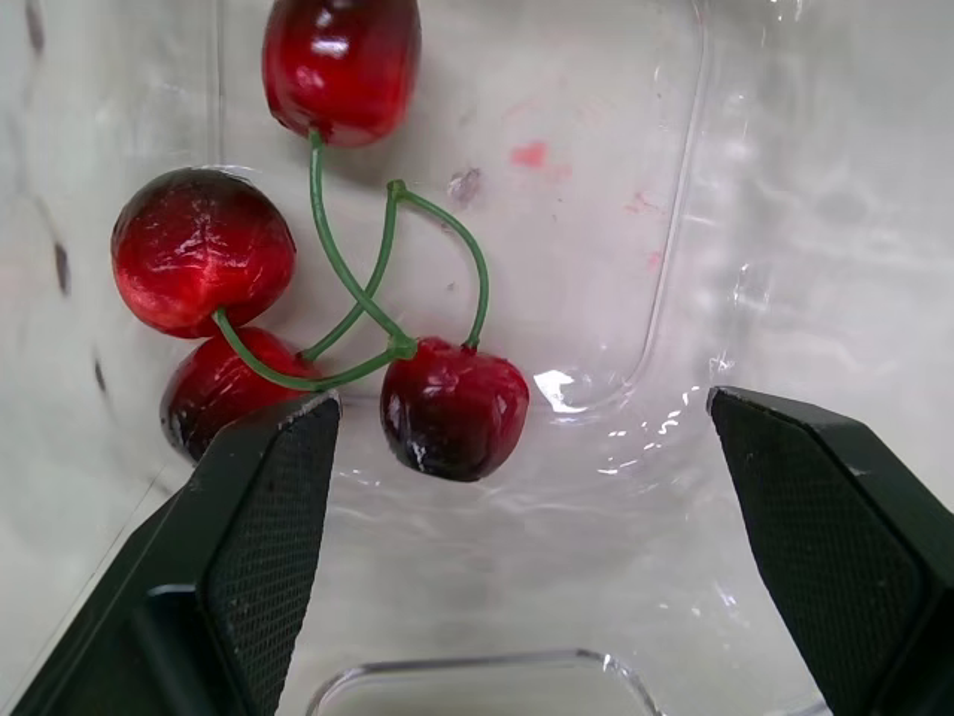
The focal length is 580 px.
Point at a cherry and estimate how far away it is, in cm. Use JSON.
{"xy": [203, 245], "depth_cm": 9.8}
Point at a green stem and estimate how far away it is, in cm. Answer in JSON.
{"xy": [406, 194], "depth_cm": 12.5}
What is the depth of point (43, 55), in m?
0.108
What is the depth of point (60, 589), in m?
0.144
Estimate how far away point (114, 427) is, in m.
0.132
